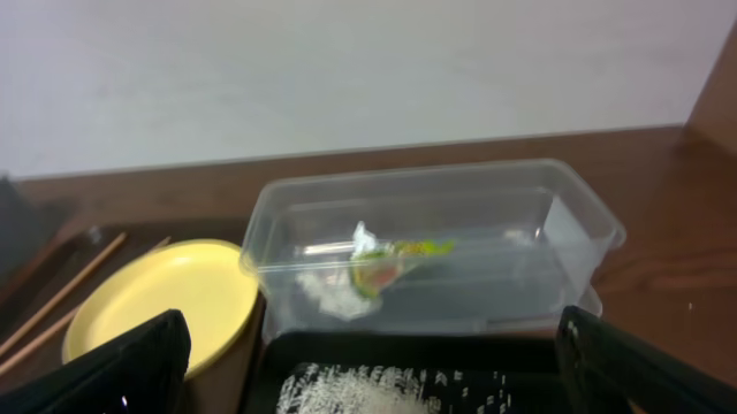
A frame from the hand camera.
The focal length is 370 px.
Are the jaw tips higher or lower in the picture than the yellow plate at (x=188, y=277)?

Lower

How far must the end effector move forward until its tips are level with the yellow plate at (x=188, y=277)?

About 289 mm

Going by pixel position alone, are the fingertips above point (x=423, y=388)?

Yes

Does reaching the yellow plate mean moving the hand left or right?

Left

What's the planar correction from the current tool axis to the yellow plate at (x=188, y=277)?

Left 210 mm, down 188 mm

